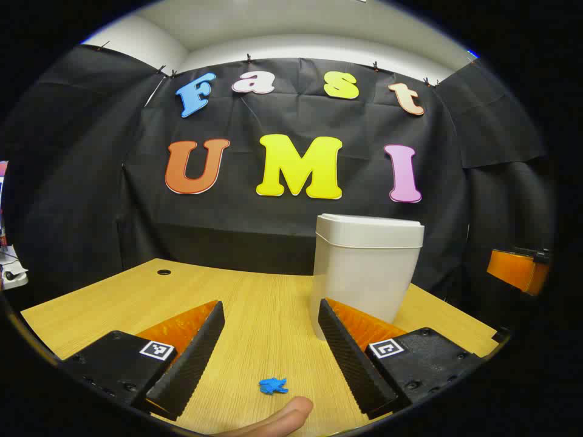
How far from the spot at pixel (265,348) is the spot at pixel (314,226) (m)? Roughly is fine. 0.52 metres
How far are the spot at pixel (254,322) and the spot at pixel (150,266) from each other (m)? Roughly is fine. 0.53 metres
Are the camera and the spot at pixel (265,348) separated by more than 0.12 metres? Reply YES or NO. YES
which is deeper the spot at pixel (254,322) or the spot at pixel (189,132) The spot at pixel (189,132)
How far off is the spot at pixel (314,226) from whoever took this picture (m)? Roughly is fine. 0.72 metres
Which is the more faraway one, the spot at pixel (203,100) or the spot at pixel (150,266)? The spot at pixel (203,100)
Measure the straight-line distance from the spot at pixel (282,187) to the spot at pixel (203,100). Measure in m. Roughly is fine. 0.65 metres
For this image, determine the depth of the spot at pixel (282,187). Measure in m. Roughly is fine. 0.73 metres
